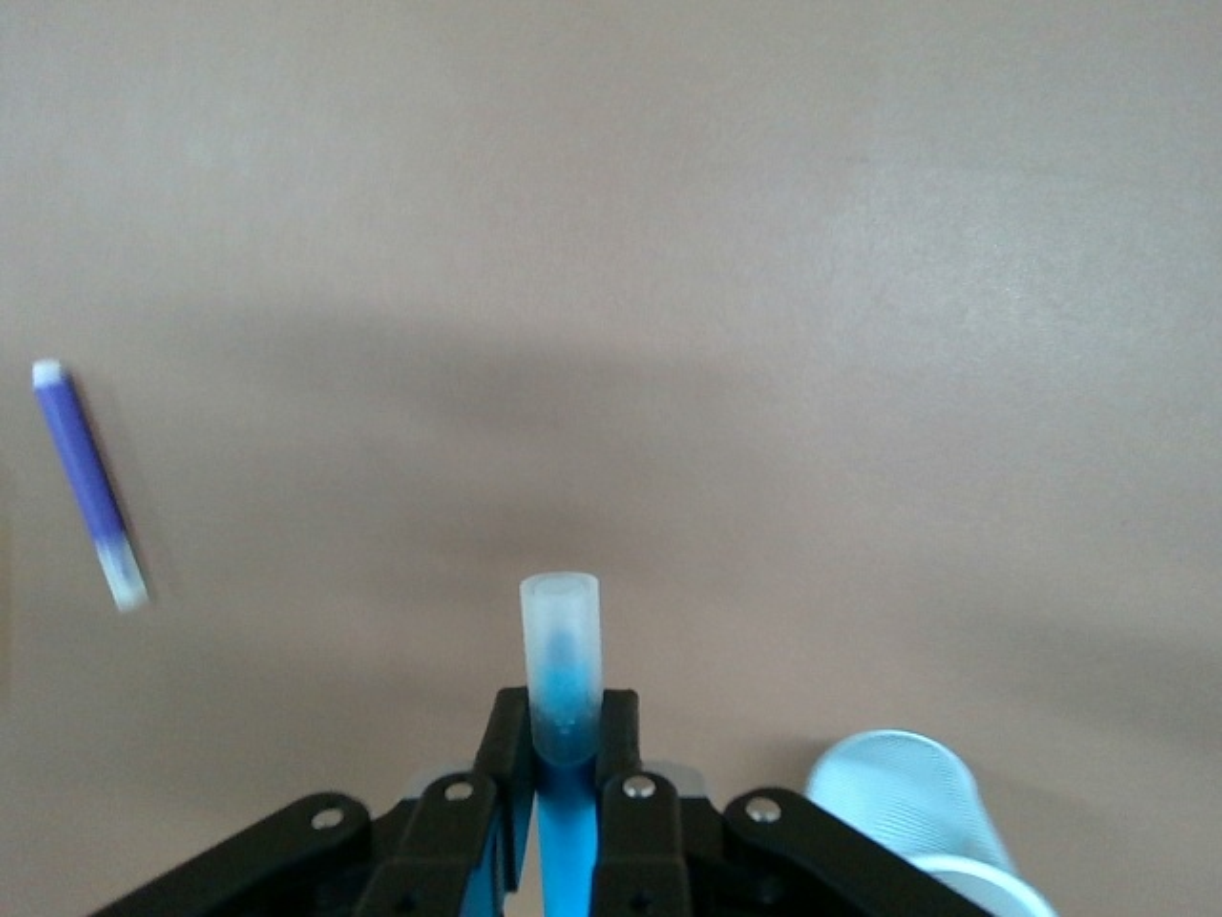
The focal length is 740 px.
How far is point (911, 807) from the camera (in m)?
0.309
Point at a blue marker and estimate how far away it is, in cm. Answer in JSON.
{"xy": [52, 386], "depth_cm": 38.4}
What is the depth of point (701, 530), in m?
0.360
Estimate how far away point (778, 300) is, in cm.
33.4
